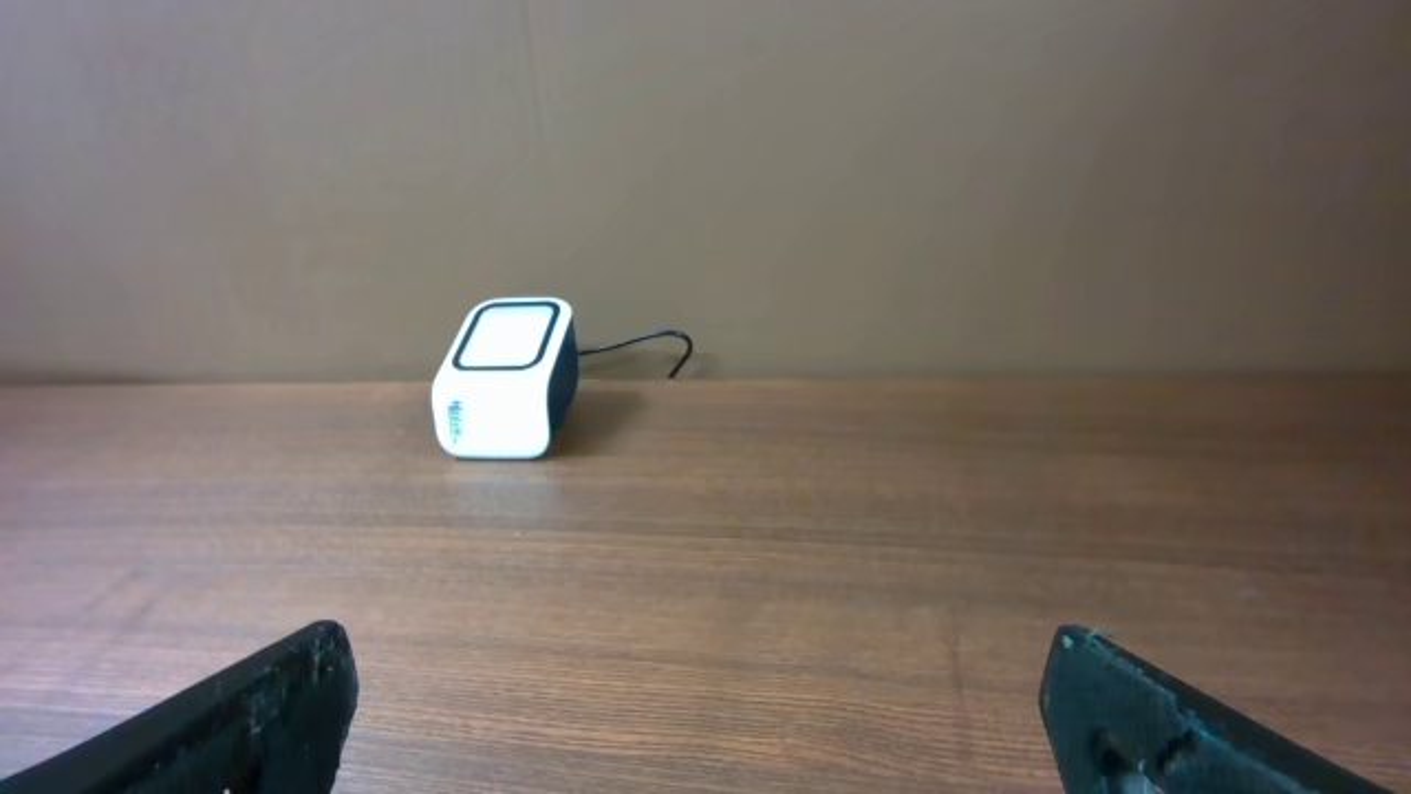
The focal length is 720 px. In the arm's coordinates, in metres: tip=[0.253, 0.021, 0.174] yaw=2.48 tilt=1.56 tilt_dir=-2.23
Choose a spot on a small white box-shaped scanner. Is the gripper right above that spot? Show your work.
Small white box-shaped scanner: at (508, 378)
Spot straight below the gripper: below the image
Offset right in the image ≈ -0.147 m
Offset up in the image ≈ 0.399 m
Image right, in the arm's axes = (cos(yaw), sin(yaw)) = (cos(2.48), sin(2.48)) = (-0.789, 0.614)
Image up, in the arm's axes = (-sin(yaw), cos(yaw)) = (-0.614, -0.789)
Move = offset right · image right + offset up · image up = -0.147 · (-0.789, 0.614) + 0.399 · (-0.614, -0.789) = (-0.129, -0.405) m
Goal = tip + move = (0.253, 0.021) + (-0.129, -0.405) = (0.124, -0.384) m
Distance to move = √((-0.129)² + (-0.405)²) = 0.425 m
Lined up (within 0.02 m)? 0.425 ≥ 0.02, so no
